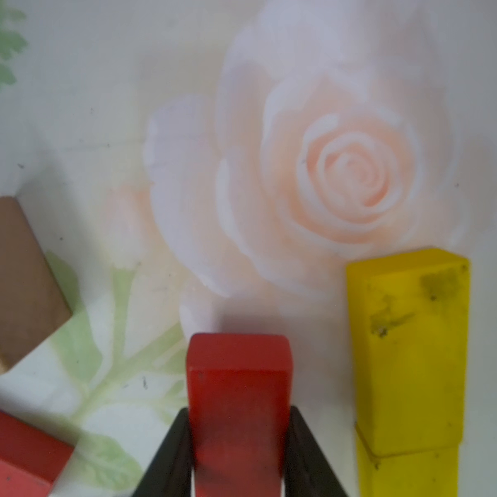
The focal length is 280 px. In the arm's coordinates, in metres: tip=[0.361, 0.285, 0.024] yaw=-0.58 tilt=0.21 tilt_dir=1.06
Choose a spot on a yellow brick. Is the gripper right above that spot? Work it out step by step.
Yellow brick: pixel (411, 344)
Spot straight below the gripper: (239, 418)
Error right in the image ≈ 0.052 m
Error up in the image ≈ 0.029 m
Image right, in the arm's axes = (cos(yaw), sin(yaw)) = (cos(-0.58), sin(-0.58)) = (0.836, -0.548)
Image up, in the arm's axes = (-sin(yaw), cos(yaw)) = (0.548, 0.836)
Move = error right × image right + error up × image up = 0.052 × (0.836, -0.548) + 0.029 × (0.548, 0.836) = (0.059, -0.004) m
Target = tip + move = (0.361, 0.285) + (0.059, -0.004) = (0.420, 0.281) m
Distance to move = √(0.059² + (-0.004)²) = 0.059 m
Lined up (within 0.02 m)? 0.059 ≥ 0.02, so no
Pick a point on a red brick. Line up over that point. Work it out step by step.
Red brick: pixel (239, 374)
Spot straight below the gripper: (239, 418)
Error right in the image ≈ 0.000 m
Error up in the image ≈ 0.025 m
Image right, in the arm's axes = (cos(yaw), sin(yaw)) = (cos(-0.58), sin(-0.58)) = (0.836, -0.548)
Image up, in the arm's axes = (-sin(yaw), cos(yaw)) = (0.548, 0.836)
Move = error right × image right + error up × image up = 0.000 × (0.836, -0.548) + 0.025 × (0.548, 0.836) = (0.014, 0.021) m
Target = tip + move = (0.361, 0.285) + (0.014, 0.021) = (0.375, 0.306) m
Distance to move = √(0.014² + 0.021²) = 0.025 m
Lined up before moving (within 0.02 m)? 0.025 ≥ 0.02, so no
